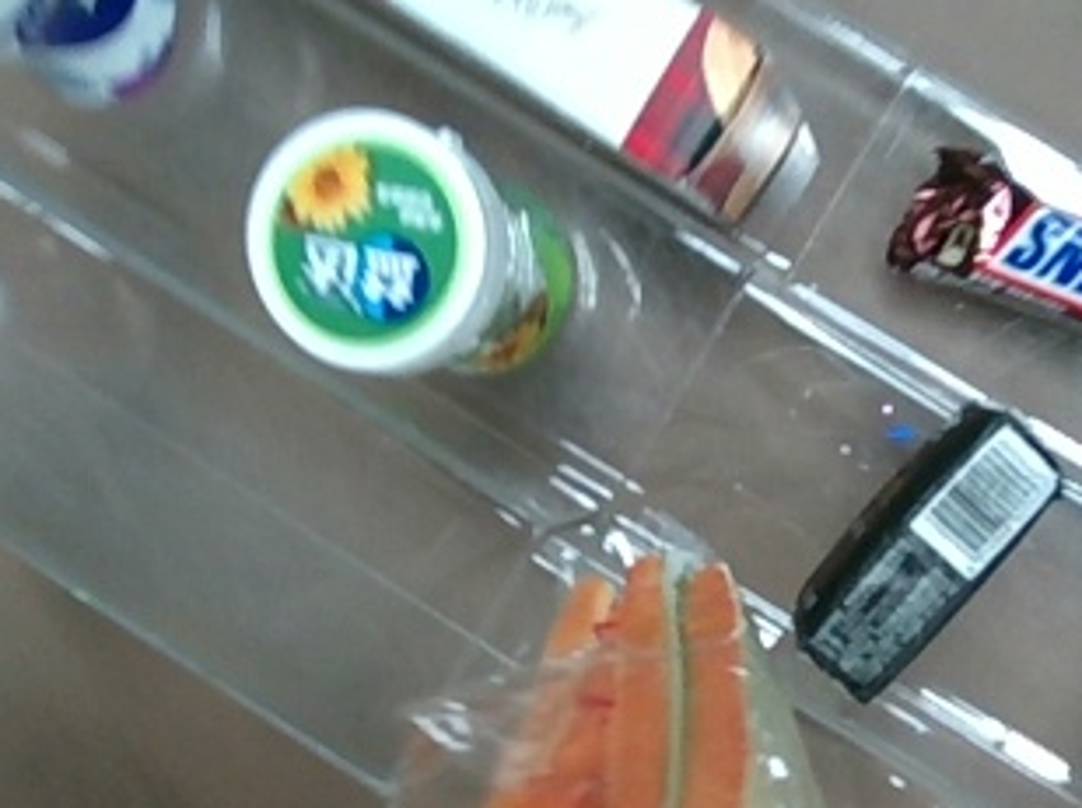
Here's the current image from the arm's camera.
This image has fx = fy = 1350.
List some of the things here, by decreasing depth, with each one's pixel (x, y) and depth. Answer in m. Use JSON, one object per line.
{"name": "Snickers chocolate bar", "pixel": [950, 515], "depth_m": 0.311}
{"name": "white green bottle", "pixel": [376, 243], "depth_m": 0.289}

